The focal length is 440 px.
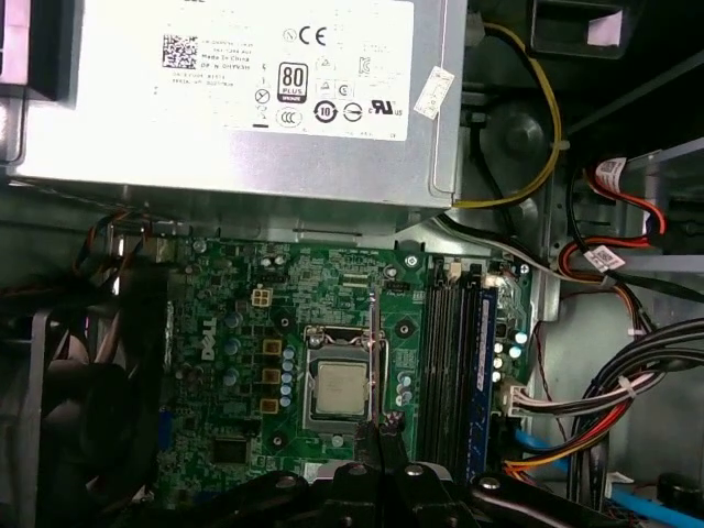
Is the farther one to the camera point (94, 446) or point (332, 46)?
point (94, 446)

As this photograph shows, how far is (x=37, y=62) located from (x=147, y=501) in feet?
0.81

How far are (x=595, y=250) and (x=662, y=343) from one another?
0.07 m

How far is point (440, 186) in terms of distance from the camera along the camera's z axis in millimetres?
132

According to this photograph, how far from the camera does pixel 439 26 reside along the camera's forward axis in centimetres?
13.1

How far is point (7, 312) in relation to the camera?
132 millimetres

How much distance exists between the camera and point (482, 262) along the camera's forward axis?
276 millimetres

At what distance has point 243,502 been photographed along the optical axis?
9.8 cm

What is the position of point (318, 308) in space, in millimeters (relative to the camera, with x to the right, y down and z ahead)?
(-21, 25, 272)

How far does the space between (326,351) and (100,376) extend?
0.426ft

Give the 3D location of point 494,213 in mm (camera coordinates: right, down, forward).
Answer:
(94, -36, 286)

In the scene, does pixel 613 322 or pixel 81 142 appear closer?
pixel 81 142

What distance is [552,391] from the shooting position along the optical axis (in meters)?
0.29

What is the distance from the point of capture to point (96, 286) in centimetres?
20.0

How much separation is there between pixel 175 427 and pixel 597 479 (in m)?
0.24

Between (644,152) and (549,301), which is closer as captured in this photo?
(644,152)

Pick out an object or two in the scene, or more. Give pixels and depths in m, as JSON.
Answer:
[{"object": "socket", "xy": [338, 391], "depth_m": 0.268}, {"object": "silver power supply", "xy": [254, 99], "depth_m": 0.130}]

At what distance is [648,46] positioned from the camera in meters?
0.20
